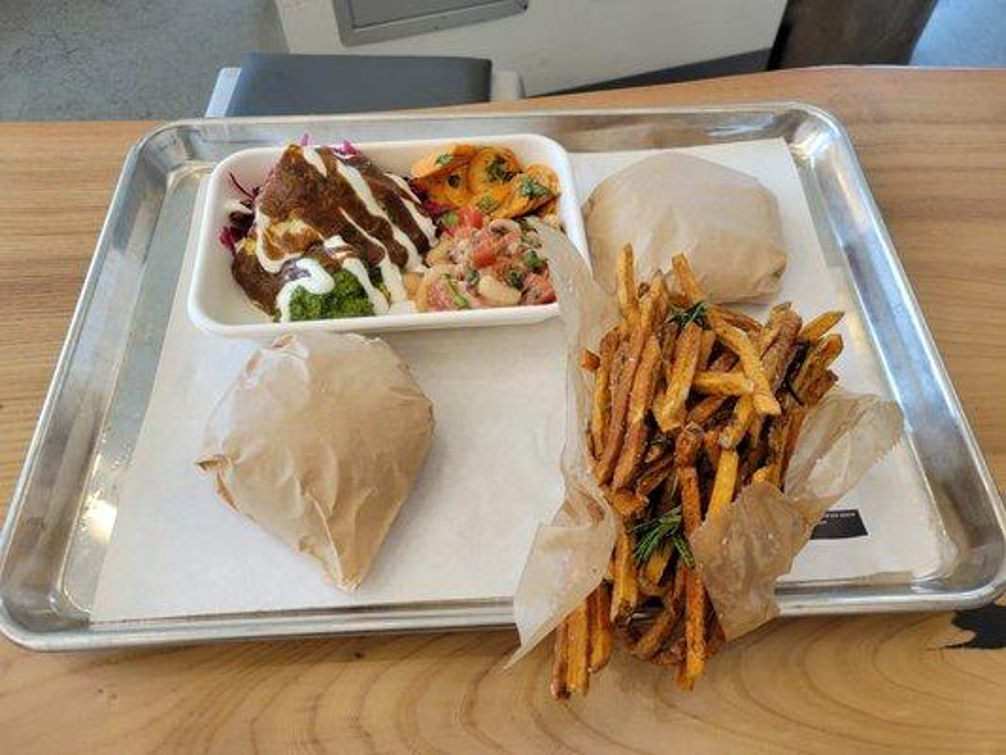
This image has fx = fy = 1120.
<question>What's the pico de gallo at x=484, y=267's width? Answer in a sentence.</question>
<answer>From the image, the width of the pico de gallo at x=484, y=267 is estimated at 2.7 in.</answer>
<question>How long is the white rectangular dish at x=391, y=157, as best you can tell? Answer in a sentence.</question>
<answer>Based on the photo, the length of the white rectangular dish at x=391, y=157 is estimated at 8.4 in.</answer>
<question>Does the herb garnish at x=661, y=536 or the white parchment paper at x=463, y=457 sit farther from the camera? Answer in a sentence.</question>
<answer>Between the herb garnish at x=661, y=536 and the white parchment paper at x=463, y=457, the object deeper in the scene is the white parchment paper.</answer>
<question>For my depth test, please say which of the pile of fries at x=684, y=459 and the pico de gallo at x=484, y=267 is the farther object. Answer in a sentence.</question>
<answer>When the pile of fries at x=684, y=459 and the pico de gallo at x=484, y=267 are compared by camera distance, the farther is the pico de gallo.</answer>
